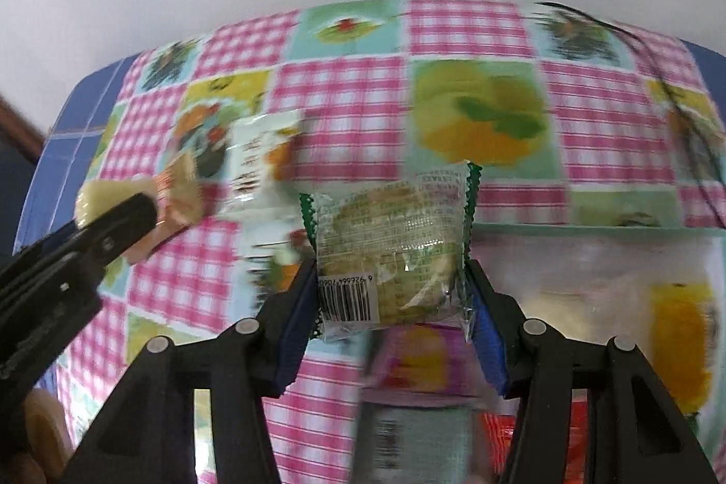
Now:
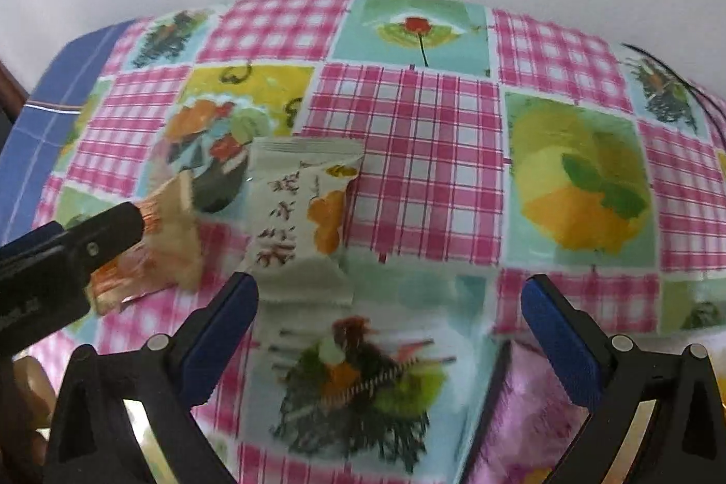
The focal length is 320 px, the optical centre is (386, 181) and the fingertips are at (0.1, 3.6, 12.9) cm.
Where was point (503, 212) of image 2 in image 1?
[405, 144]
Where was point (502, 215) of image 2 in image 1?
[404, 146]
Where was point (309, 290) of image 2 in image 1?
[268, 211]
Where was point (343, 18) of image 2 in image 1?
[293, 30]
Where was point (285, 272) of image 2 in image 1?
[252, 199]
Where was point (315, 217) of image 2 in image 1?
[270, 161]
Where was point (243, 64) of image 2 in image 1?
[225, 76]
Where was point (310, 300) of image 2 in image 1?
[269, 218]
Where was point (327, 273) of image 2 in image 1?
[277, 195]
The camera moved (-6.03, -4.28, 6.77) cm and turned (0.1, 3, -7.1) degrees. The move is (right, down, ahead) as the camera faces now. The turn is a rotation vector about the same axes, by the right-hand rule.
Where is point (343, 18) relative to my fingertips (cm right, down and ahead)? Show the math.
Match in image 1: (293, 30)
Lens distortion: too large to triangulate
Depth ~ 23.3 cm
Right of the camera ~ -3.5 cm
Down from the camera ~ -13.2 cm
From the fingertips = (right, down, depth) - fingertips = (-3.5, -13.2, 23.3) - (0.1, 3.6, 12.9) = (-3.6, -16.8, 10.4) cm
Between the fingers? no
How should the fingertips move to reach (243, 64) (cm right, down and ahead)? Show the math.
Match in image 1: (225, 76)
Lens distortion: too large to triangulate
Depth ~ 21.6 cm
Right of the camera ~ -11.0 cm
Down from the camera ~ -9.0 cm
From the fingertips = (right, down, depth) - fingertips = (-11.0, -9.0, 21.6) - (0.1, 3.6, 12.9) = (-11.1, -12.6, 8.7) cm
Between the fingers? no
